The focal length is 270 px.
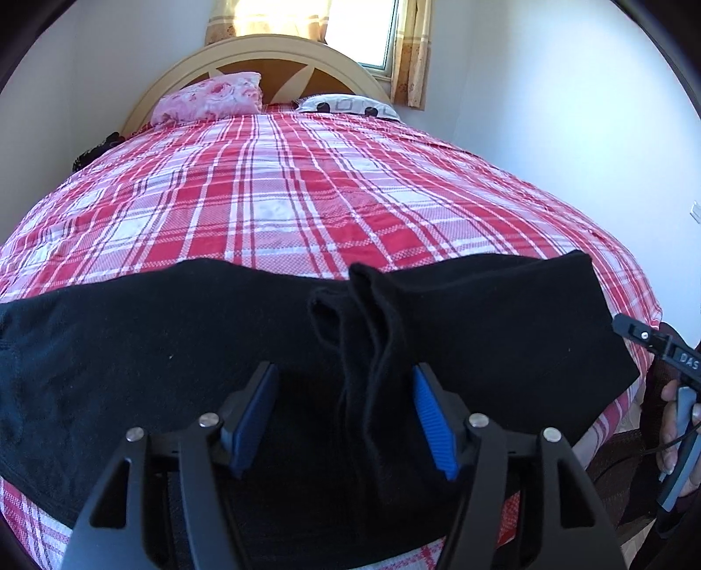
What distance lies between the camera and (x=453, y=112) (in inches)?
67.49

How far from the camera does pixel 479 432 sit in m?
0.064

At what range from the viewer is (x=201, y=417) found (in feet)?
0.226

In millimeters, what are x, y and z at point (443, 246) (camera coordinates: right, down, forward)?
(87, -45, 218)

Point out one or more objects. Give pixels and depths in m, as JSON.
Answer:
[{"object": "black pants", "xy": [132, 351], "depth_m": 0.107}, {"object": "red plaid bed", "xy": [307, 197], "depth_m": 0.294}]

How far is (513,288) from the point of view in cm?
16.9

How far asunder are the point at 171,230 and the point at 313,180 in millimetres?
198

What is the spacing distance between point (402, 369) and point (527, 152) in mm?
2025

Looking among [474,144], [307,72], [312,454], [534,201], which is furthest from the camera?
[474,144]

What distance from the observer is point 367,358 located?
0.111m

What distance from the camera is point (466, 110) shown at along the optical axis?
165.2 centimetres

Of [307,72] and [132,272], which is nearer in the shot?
[132,272]

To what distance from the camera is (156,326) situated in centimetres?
11.8

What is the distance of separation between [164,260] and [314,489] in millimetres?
199

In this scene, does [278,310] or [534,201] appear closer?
[278,310]

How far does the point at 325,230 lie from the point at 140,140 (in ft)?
3.354

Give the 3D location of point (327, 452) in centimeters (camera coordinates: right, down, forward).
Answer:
(-0.6, 6.3, 9.7)

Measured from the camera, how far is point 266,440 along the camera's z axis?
0.096 metres
